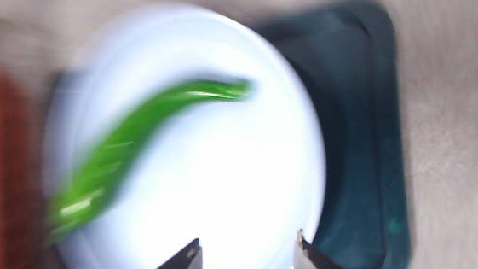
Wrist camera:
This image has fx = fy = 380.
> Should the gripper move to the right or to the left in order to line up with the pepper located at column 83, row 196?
left
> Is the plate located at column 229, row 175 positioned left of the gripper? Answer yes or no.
Yes
